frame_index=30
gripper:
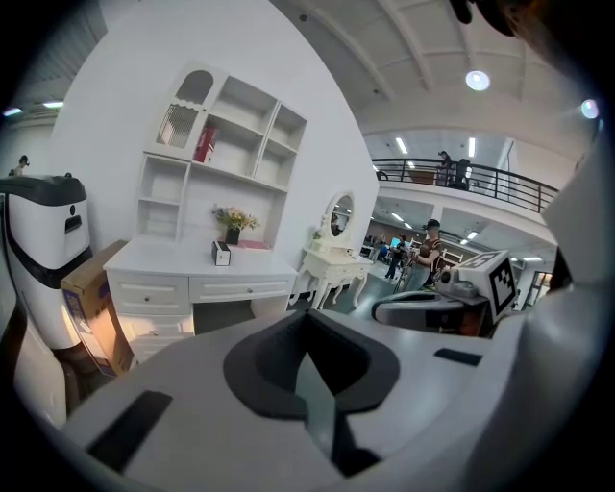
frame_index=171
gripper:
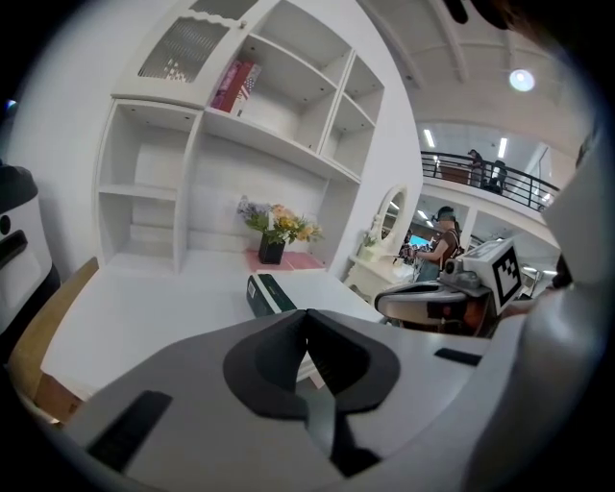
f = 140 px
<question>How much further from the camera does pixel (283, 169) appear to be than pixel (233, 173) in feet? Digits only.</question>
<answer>0.4</answer>
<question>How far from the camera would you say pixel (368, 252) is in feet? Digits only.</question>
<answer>4.1</answer>
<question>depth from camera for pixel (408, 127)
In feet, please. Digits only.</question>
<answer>3.8</answer>
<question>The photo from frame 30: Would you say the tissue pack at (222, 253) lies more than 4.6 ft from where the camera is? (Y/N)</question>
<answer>N</answer>
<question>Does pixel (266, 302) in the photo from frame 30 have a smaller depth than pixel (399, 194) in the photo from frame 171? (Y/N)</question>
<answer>Y</answer>
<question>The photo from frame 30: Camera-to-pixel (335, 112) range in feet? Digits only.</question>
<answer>4.5</answer>
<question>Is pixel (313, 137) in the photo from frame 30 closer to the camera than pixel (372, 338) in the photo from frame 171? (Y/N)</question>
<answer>N</answer>
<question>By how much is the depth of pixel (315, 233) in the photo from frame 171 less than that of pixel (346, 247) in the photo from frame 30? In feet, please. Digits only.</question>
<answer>4.8</answer>
